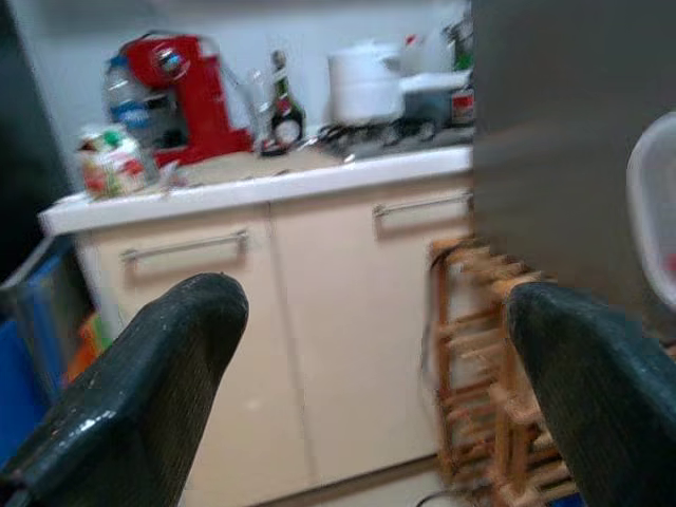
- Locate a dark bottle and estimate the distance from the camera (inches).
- (279, 107), 40.6 inches
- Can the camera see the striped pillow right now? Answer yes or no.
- No
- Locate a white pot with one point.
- (363, 78)
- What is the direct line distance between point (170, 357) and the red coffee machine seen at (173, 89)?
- 37.6 inches
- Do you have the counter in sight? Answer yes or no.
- Yes
